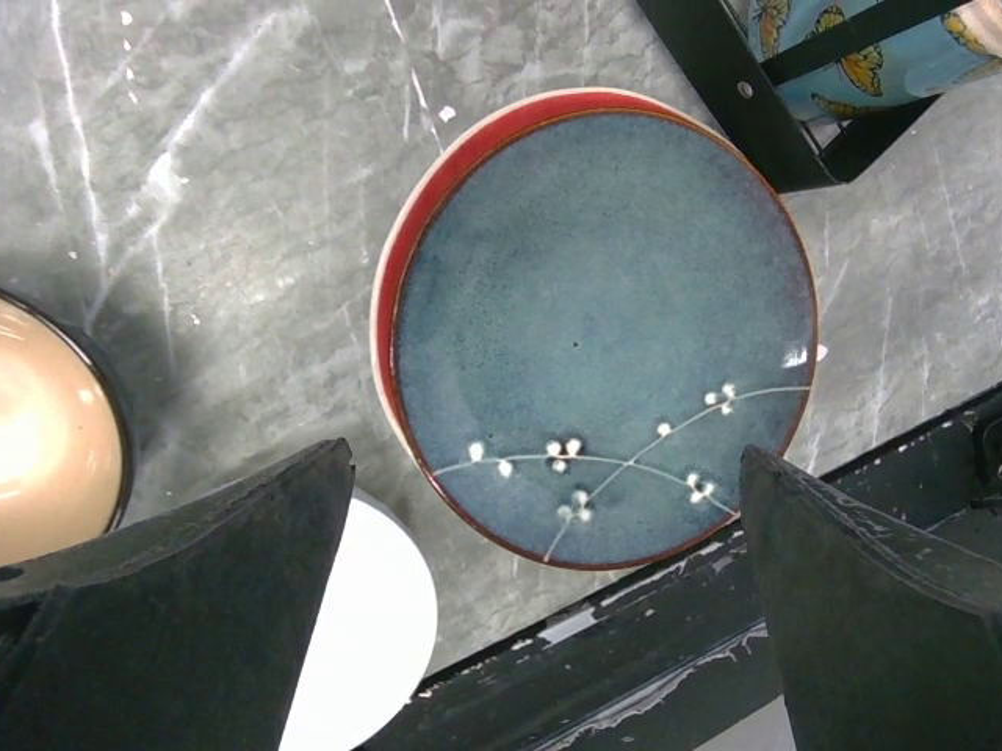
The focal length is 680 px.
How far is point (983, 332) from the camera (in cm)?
43.5
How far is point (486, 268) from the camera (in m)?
0.295
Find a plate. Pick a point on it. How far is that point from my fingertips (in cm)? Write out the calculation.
Where the fingertips would meet: pixel (541, 459), depth ≈ 14.9 cm
Plate: pixel (592, 324), depth ≈ 32.0 cm
Ahead = object depth - fingertip depth = 32.0 - 14.9 = 17.1 cm
Right of the fingertips ≈ 1.7 cm
Down from the fingertips ≈ -4.3 cm
Straight-line distance = √(ahead² + right² + down²) = √(17.1² + 1.7² + (-4.3)²) = 17.7 cm
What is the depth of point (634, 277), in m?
0.323
